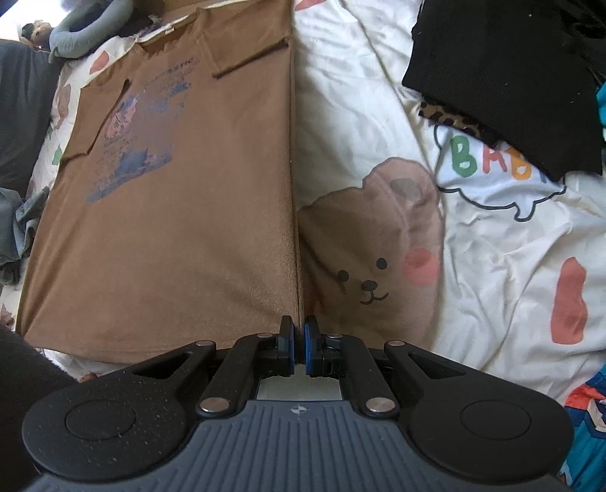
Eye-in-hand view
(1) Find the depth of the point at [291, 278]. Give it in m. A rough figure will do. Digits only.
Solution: 0.15
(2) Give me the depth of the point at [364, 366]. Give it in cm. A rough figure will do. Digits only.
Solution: 7
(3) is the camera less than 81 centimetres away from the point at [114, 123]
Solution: yes
